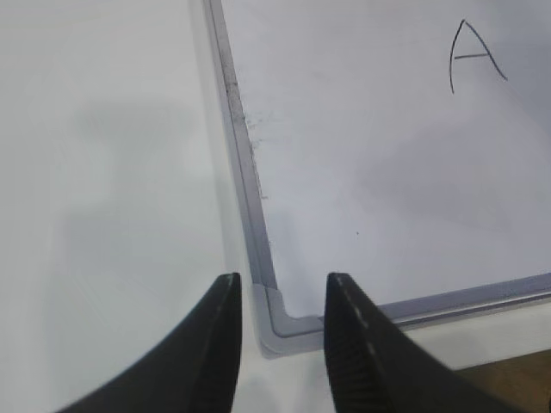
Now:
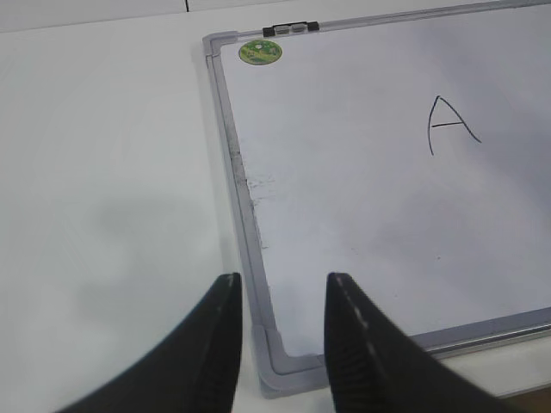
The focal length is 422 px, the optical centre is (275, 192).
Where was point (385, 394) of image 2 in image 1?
on the gripper
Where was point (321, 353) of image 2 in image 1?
[323, 314]
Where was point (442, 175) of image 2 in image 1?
[462, 118]
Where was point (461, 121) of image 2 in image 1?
[486, 53]
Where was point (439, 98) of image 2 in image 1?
[464, 23]
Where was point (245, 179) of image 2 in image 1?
[243, 117]
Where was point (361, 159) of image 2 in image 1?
[373, 96]
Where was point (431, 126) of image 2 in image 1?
[453, 57]
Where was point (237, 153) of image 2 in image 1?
[233, 84]
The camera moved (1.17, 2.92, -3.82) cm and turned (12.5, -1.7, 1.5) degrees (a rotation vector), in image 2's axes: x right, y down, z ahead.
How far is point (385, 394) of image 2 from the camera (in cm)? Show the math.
Same point in image 1: it moves with the camera, so can't triangulate
Depth by eye ≈ 6.5 cm
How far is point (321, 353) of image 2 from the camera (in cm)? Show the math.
Same point in image 1: (323, 314)
Lens distortion: small
Corrected for the turn = (323, 314) rotated by (-12.5, 1.7, -1.5) degrees = (346, 421)
Disparity in y = 421 - 353 = 68 px
Pixels from centre = 421 - 192 = 229 px
Depth = (focal length * move down - pixels from centre * move ahead) / disparity = (422 * 2.92 - 229 * (-3.82)) / 68 = (1232.24 - (-874.78)) / 68 = 2107.02 / 68 = 31.0 cm
